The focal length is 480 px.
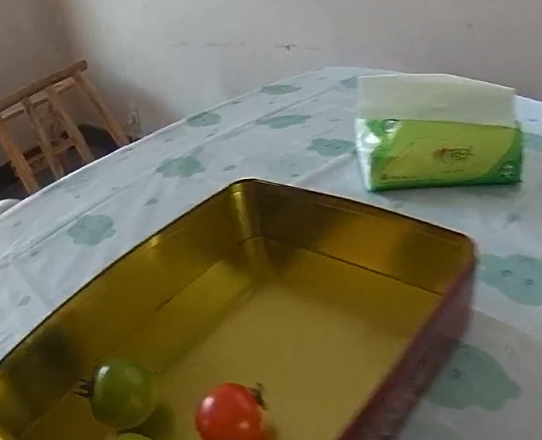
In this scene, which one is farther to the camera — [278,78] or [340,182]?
[278,78]

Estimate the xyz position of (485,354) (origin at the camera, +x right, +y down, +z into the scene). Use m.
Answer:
(0.112, 0.068, 0.225)

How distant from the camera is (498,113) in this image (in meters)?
0.354

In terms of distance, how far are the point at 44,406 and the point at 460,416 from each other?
230mm

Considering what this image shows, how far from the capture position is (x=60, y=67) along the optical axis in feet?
8.725

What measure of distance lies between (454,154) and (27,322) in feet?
1.170

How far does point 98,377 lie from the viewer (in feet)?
0.711

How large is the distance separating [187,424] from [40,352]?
0.094m

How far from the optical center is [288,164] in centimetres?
46.6

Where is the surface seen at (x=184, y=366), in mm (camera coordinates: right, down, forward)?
(-50, 80, 258)

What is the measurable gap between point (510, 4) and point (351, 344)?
2.504 ft

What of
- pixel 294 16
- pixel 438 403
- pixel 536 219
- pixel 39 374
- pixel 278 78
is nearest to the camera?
pixel 438 403

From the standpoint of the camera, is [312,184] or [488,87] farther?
[312,184]

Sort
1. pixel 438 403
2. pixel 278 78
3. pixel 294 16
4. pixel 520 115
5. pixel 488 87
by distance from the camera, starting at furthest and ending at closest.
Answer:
pixel 278 78 → pixel 294 16 → pixel 520 115 → pixel 488 87 → pixel 438 403

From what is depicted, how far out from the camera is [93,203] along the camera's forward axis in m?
0.482

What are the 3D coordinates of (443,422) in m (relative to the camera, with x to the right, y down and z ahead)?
(0.079, 0.093, 0.195)

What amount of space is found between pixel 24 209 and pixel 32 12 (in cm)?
255.6

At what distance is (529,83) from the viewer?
2.480 feet

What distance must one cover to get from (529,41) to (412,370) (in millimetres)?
772

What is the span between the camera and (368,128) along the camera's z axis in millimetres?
393

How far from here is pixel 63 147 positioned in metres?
1.417

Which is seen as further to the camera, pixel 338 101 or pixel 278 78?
pixel 278 78

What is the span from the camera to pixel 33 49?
8.220 ft
